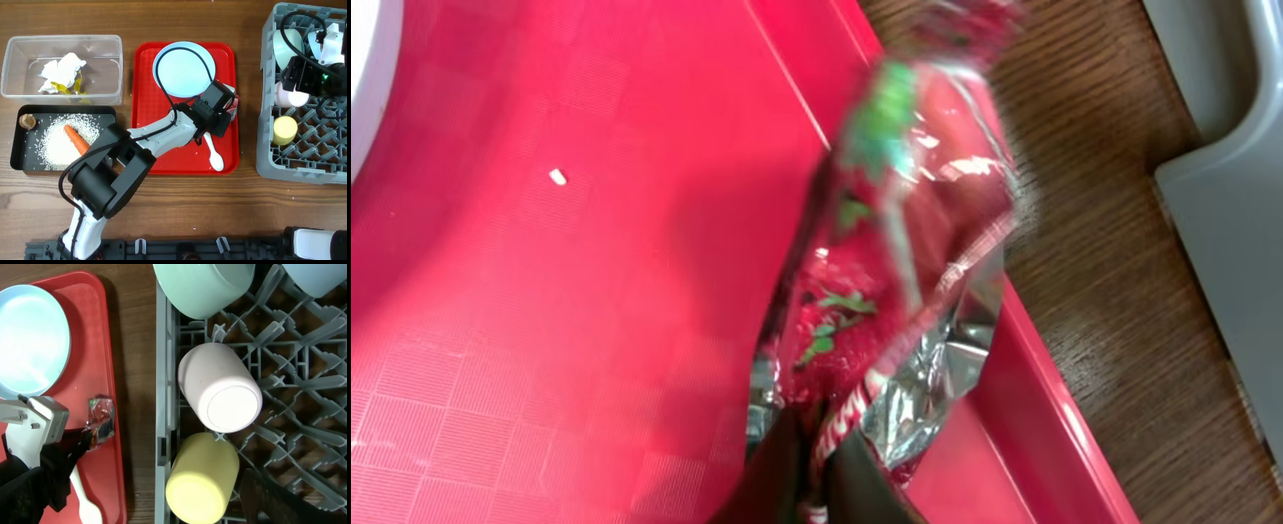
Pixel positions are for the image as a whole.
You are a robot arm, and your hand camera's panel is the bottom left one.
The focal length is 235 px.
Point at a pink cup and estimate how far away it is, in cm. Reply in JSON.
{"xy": [221, 398], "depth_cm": 19.5}
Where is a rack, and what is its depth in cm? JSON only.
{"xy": [290, 373], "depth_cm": 28.0}
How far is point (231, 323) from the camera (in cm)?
29.9
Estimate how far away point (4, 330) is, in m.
0.395
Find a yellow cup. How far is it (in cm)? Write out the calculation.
Location: (200, 477)
Edges: (172, 468), (233, 489)
Size in the image = sqrt((233 - 172)^2 + (489 - 468)^2) = 65 px
Physical size: about 6.1 cm
Distance = focal length * physical size / size in the image = 235 * 6.1 / 65 = 22.1 cm
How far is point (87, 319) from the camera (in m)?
0.360
